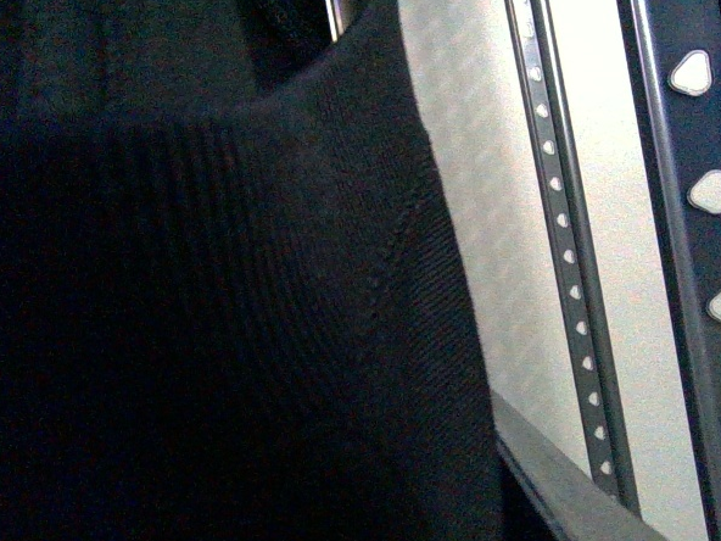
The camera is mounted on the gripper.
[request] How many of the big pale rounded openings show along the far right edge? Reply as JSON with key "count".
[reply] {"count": 3}
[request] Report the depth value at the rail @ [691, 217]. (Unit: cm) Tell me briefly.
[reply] About 21.3 cm.
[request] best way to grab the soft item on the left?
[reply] Pinch a loose fold gently and lift slowly so the material doesn't snag or stretch.
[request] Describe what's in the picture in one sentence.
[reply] A close-up of dark ribbed knit fabric fills the left side, with a pale panel and dark strips with rows of holes running down the right.
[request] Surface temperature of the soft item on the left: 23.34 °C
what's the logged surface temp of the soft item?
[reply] 23.34 °C
